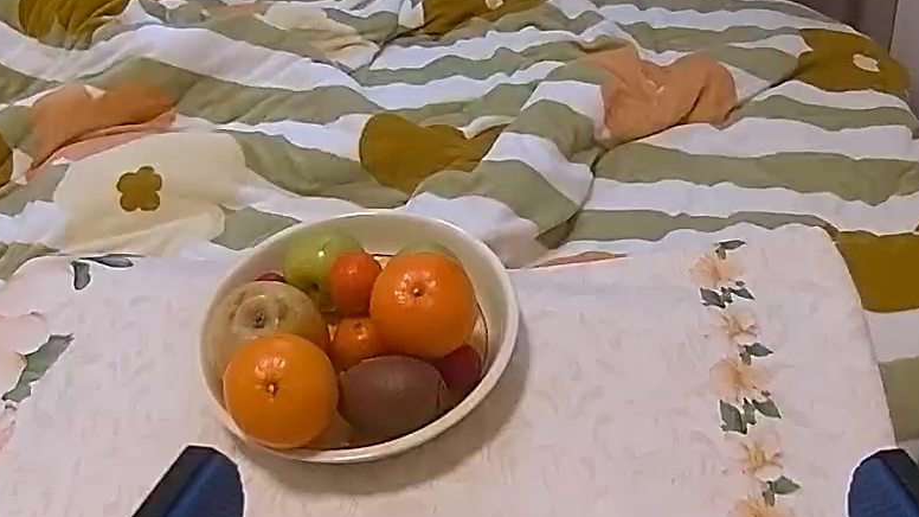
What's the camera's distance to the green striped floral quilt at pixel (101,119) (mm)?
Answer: 925 millimetres.
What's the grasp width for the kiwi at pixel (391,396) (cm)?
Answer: Looks like 5.5 centimetres.
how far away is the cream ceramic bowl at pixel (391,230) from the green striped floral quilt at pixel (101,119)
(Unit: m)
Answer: About 0.718 metres.
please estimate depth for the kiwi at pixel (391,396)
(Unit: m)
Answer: The depth is 0.364 metres.
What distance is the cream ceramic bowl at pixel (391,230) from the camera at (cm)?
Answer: Roughly 49.7 centimetres.
